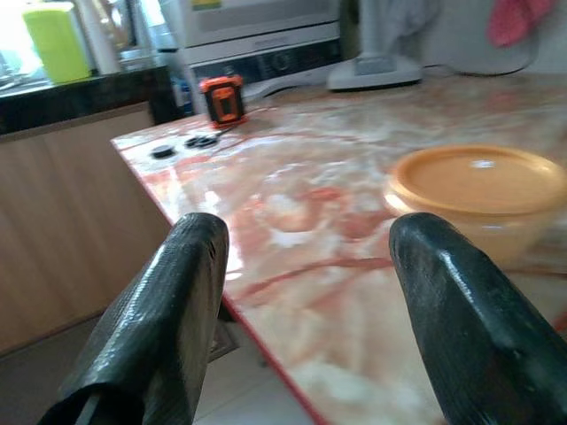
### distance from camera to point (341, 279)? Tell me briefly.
Looks like 10.6 inches.

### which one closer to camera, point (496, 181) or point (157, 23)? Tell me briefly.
I'd say point (496, 181).

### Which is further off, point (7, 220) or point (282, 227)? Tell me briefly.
It's point (7, 220).

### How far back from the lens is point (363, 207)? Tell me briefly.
Looks like 14.1 inches.

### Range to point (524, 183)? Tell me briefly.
Estimated at 10.2 inches.

